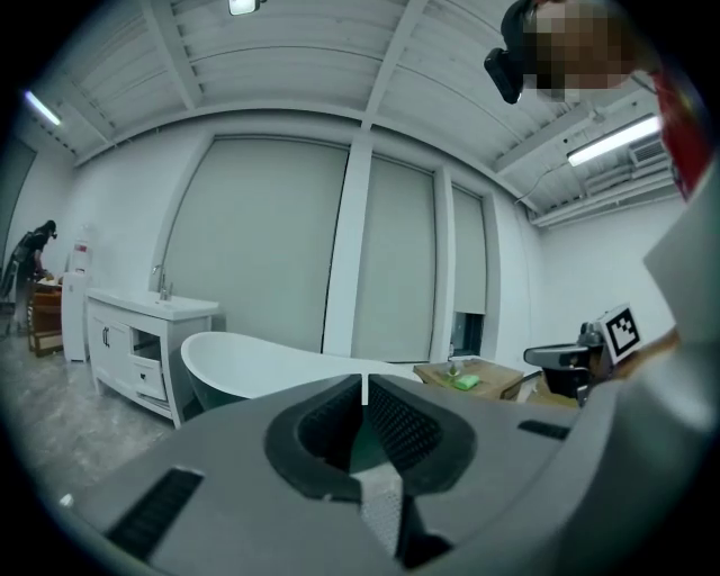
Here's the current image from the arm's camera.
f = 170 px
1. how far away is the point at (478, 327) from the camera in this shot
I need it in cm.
175.9
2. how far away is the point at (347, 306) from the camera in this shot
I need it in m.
1.240
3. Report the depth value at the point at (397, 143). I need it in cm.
137.1
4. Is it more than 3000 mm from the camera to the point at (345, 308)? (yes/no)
no
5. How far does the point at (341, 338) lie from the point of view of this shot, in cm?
121.7
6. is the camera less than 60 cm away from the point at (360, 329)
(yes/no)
no
